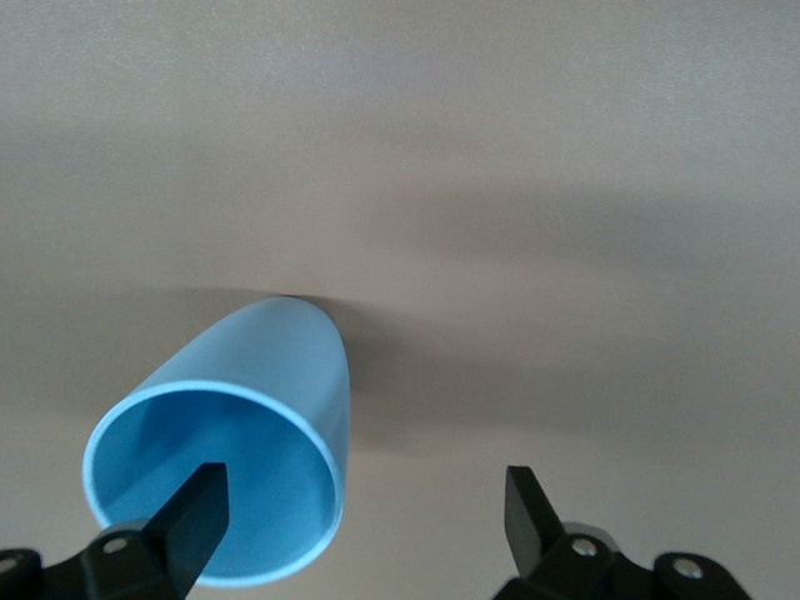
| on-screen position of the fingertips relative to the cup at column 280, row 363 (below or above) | below |
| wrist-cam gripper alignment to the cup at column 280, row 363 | 2.9 centimetres left and 4.0 centimetres up |
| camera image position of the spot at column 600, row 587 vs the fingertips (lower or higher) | lower |
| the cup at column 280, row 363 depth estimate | 15.9 centimetres |
